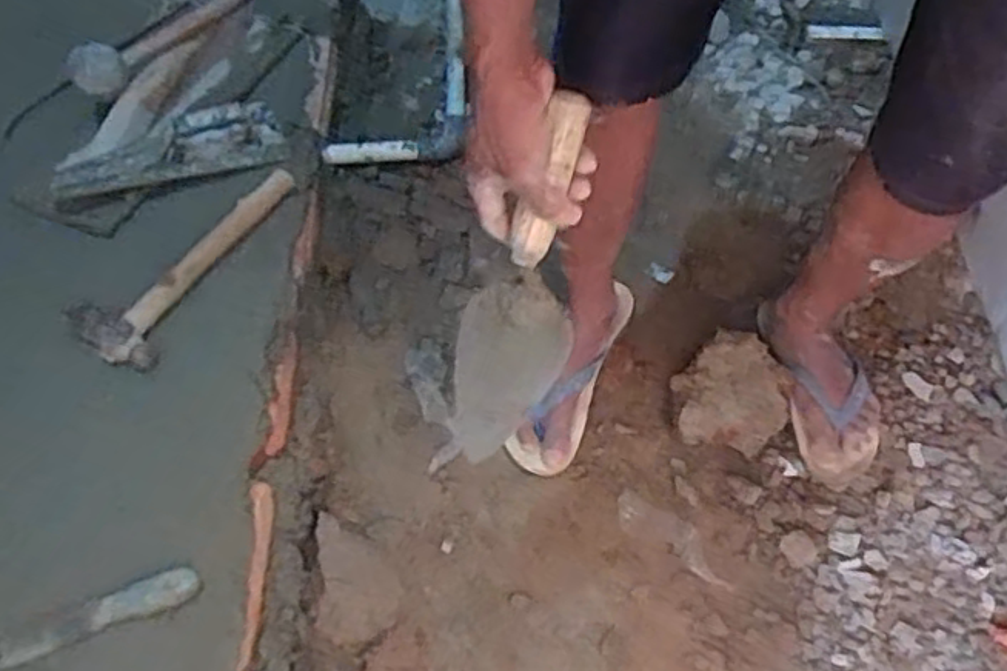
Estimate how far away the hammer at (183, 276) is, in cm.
105.2
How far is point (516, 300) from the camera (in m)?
0.65
